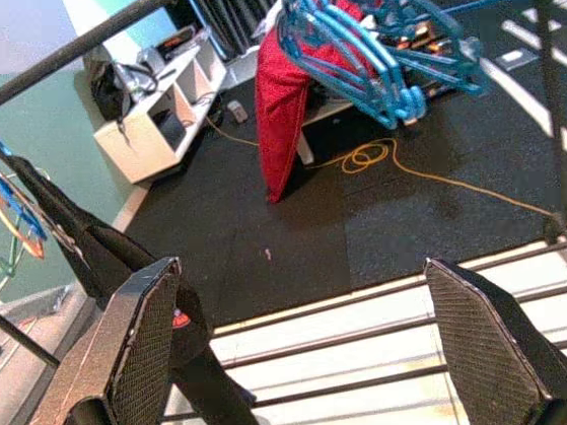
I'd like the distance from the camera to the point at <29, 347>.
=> I'd estimate 827 millimeters.
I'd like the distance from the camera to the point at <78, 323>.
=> I'd estimate 1105 millimeters.
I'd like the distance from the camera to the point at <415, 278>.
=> I'd estimate 1029 millimeters.
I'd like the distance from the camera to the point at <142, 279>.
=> I'd estimate 97 millimeters.
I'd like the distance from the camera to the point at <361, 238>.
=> I'd estimate 1230 millimeters.
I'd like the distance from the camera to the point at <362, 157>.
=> I'd estimate 1573 millimeters.
